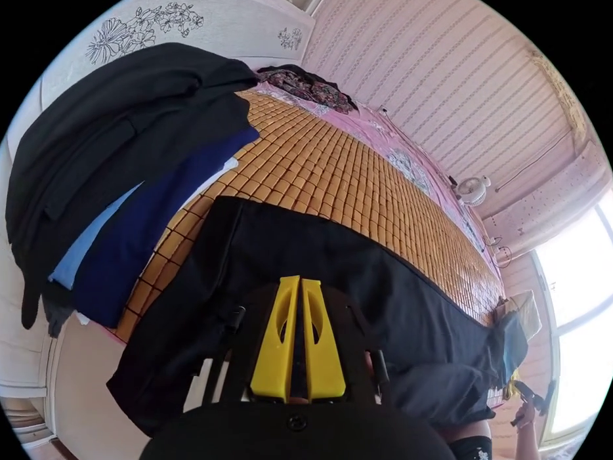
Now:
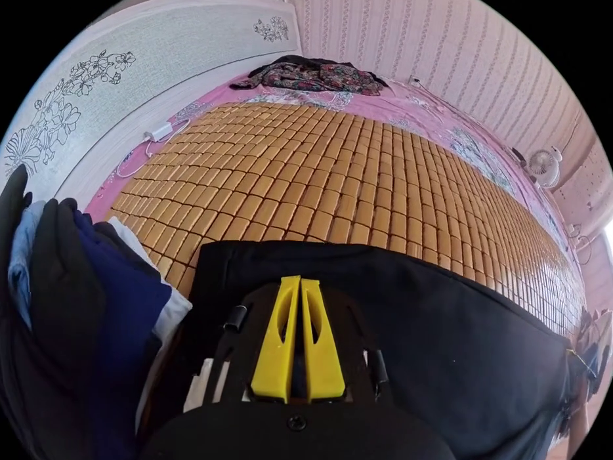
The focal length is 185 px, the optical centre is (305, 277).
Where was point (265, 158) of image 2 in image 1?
[272, 127]
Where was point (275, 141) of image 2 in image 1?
[278, 121]
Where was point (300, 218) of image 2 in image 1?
[290, 155]
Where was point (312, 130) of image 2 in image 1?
[299, 122]
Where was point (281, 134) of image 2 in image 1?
[281, 119]
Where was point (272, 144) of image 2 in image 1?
[276, 122]
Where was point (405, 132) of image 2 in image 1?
[355, 140]
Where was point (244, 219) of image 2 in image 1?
[262, 147]
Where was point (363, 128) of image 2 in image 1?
[329, 130]
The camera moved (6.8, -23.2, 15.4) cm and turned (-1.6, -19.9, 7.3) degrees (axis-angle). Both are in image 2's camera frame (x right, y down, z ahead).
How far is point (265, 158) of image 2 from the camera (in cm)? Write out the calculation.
Same point in image 1: (272, 127)
Lens distortion: too large to triangulate
Estimated depth ≈ 26.6 cm
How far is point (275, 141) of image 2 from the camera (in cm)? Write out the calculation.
Same point in image 1: (278, 121)
Lens distortion: too large to triangulate
Estimated depth ≈ 28.8 cm
